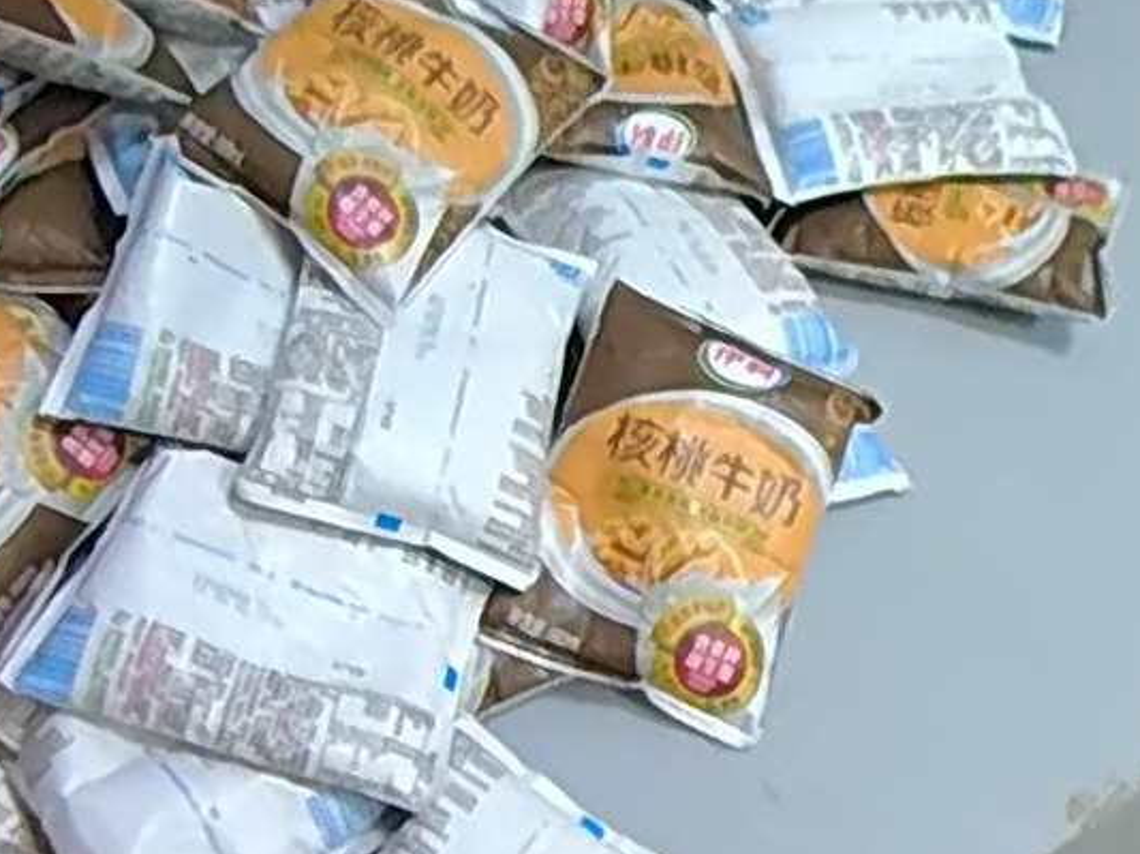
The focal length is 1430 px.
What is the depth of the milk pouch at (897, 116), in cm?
57.2
